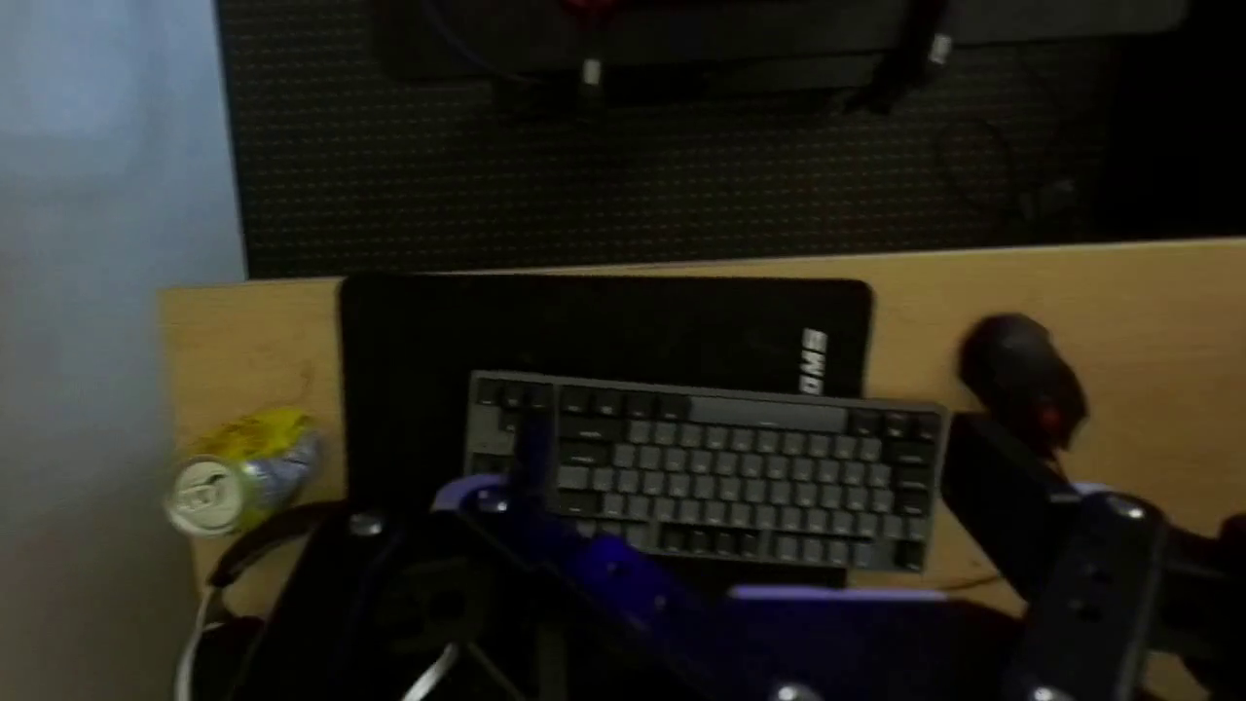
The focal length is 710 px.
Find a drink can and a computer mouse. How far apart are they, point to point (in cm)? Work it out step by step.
Drink can: at (244, 473), depth ≈ 46.5 cm
Computer mouse: at (1023, 374), depth ≈ 52.5 cm
Difference across the image ≈ 54.4 cm
Depth difference = 52.5 - 46.5 = 6.0 cm
Total distance = √(difference across the image² + depth difference²) = √(54.4² + 6.0²) = 54.7 cm
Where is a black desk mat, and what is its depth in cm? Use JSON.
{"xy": [603, 330], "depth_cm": 55.0}
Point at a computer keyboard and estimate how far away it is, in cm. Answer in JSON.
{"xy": [779, 486], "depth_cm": 53.9}
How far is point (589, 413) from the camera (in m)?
0.535
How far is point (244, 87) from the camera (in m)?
1.343
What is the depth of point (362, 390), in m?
0.562
